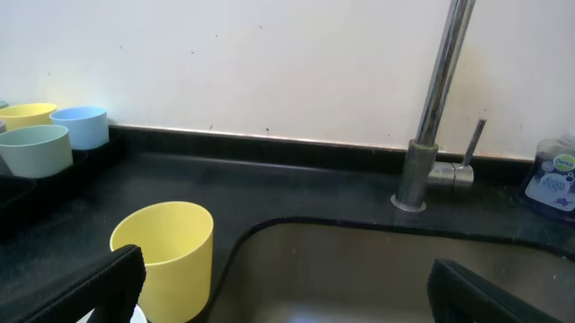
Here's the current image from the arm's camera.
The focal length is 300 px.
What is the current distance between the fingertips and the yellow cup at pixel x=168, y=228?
7.6 inches

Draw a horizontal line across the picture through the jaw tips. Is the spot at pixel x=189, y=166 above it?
yes

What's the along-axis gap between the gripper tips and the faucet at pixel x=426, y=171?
10.0 inches

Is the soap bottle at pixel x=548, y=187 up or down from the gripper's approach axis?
down

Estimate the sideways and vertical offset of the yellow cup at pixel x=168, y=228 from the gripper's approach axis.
4.2 inches to the left / 3.8 inches down

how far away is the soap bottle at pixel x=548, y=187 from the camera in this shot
15.1 inches

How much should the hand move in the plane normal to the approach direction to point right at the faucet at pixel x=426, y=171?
6.8 inches to the right / 4.2 inches down

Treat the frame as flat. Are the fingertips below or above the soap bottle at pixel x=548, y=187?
below

